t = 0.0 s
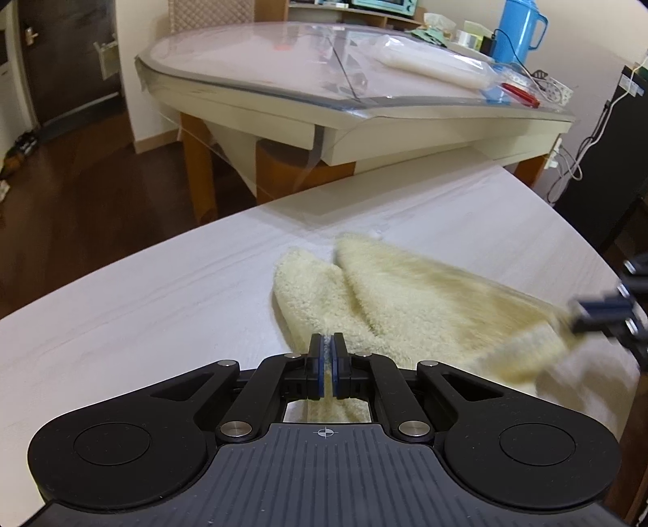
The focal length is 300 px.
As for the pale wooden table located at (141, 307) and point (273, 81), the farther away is point (273, 81).
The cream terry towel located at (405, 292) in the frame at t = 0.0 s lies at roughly 19.3 centimetres from the camera.
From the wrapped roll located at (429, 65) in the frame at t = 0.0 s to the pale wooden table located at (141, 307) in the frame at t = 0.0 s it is 43.1 centimetres.
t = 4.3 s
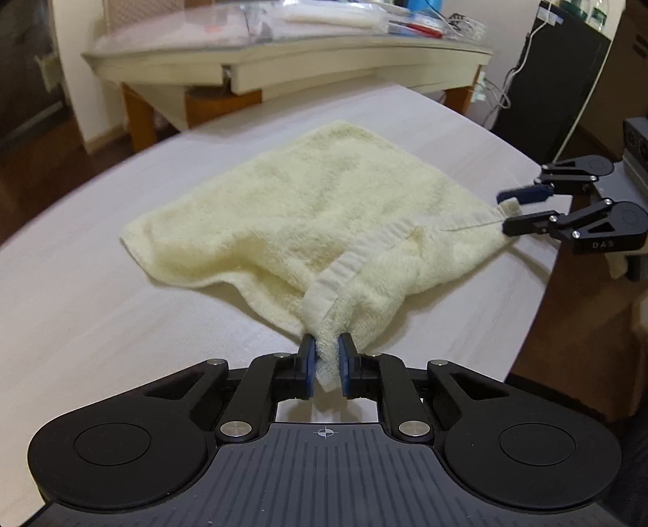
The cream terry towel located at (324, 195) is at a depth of 24.6 centimetres.
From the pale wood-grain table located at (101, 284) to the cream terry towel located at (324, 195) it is 19.0 centimetres.
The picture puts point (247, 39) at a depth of 27.7 centimetres.
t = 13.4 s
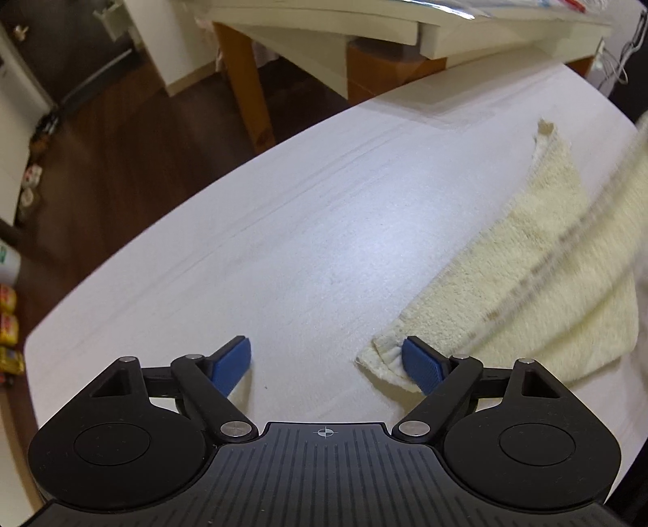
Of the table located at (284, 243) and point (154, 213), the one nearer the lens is the table located at (284, 243).
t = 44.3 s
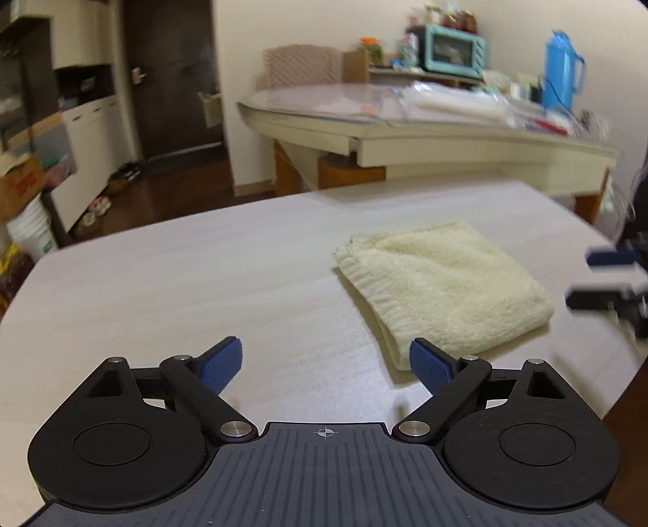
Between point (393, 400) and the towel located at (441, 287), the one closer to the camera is point (393, 400).
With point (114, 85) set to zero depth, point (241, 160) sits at -29.7 centimetres.
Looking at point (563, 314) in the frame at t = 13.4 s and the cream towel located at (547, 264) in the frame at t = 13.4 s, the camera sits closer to point (563, 314) in the frame at t = 13.4 s.
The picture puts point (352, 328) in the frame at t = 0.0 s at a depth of 17.9 centimetres.
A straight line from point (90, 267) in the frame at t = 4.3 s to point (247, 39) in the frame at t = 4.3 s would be 29.9 centimetres long.
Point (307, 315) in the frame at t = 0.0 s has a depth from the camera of 18.2 centimetres.
